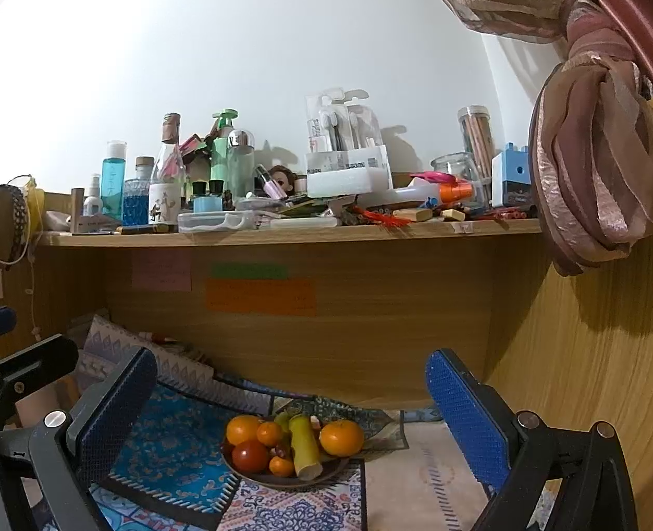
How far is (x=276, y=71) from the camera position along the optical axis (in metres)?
0.536

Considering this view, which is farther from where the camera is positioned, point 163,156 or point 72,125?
point 72,125

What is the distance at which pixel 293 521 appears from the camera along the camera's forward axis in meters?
0.288

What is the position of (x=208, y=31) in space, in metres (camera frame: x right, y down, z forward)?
(-0.243, -0.518, 0.538)

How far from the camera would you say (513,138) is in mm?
470

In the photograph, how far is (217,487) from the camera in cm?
34.1

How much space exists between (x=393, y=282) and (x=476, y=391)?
454 millimetres

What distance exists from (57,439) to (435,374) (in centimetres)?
11.9

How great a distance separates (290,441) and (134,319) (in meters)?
0.426

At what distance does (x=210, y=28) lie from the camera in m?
0.537

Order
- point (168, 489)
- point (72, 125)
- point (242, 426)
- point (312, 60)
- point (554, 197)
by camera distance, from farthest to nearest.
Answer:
point (72, 125) > point (312, 60) > point (242, 426) > point (168, 489) > point (554, 197)

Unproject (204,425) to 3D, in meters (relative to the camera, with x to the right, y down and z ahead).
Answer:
(-0.206, 0.282, 0.483)

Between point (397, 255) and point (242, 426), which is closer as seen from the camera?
point (242, 426)

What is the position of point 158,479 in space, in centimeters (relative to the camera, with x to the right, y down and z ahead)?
(-22.3, 30.2, 33.0)

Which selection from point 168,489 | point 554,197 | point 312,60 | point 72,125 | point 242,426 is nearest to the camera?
point 554,197

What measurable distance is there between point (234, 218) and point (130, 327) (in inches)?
18.18

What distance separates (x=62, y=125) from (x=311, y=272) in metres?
0.789

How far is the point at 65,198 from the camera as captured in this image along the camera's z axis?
457mm

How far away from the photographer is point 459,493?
32.3 centimetres

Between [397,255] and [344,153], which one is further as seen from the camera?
[397,255]

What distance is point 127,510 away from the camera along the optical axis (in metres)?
0.244

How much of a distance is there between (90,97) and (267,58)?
0.486 m

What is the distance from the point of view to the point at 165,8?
0.538 meters
